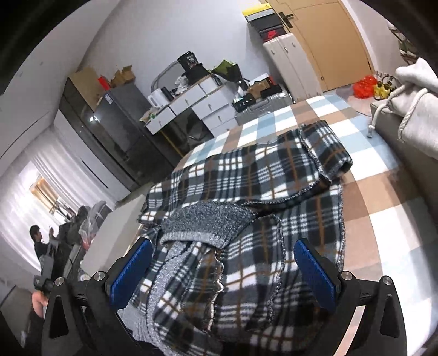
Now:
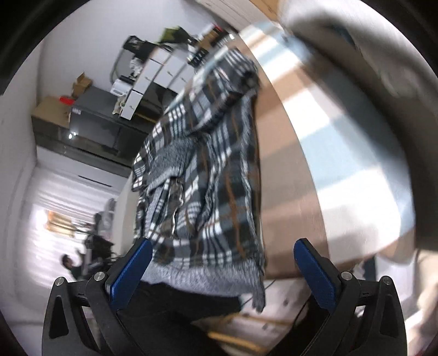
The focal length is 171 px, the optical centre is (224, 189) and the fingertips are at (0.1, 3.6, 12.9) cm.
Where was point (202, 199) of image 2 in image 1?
[259, 300]
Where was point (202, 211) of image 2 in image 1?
[258, 315]
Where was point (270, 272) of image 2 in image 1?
out of view
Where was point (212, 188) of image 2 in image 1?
[277, 293]
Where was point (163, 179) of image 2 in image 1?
[192, 239]
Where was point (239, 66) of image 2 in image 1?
[338, 151]
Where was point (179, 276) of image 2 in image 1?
out of view
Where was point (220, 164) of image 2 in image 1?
[290, 263]
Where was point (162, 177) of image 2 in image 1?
[192, 235]
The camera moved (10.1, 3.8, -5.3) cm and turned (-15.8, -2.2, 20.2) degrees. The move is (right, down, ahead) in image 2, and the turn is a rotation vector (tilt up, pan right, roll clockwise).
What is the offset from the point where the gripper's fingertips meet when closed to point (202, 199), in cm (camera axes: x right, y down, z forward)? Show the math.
Same point in image 1: (259, 300)
Lens distortion: too large to triangulate
Depth by eye ≈ 22.0 cm
Right of the camera = (x − centre x) × depth / focal length = (202 − 224) × 22.0 / 171 = -2.8 cm
Down from the camera = (y − centre y) × depth / focal length = (199 − 189) × 22.0 / 171 = 1.3 cm
From the fingertips = (right, down, depth) − fingertips = (-2.8, 1.3, 22.0) − (0.1, 3.6, 12.9) = (-2.9, -2.3, 9.1) cm
Would closing now pinch that exact spot? no
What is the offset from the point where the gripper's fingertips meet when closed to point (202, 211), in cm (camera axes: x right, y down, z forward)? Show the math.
Same point in image 1: (258, 315)
Lens distortion: too large to triangulate
Depth by eye ≈ 21.2 cm
Right of the camera = (x − centre x) × depth / focal length = (202 − 224) × 21.2 / 171 = -2.7 cm
Down from the camera = (y − centre y) × depth / focal length = (211 − 189) × 21.2 / 171 = 2.7 cm
From the fingertips = (right, down, depth) − fingertips = (-2.7, 2.7, 21.2) − (0.1, 3.6, 12.9) = (-2.8, -0.9, 8.3) cm
Would closing now pinch that exact spot? no
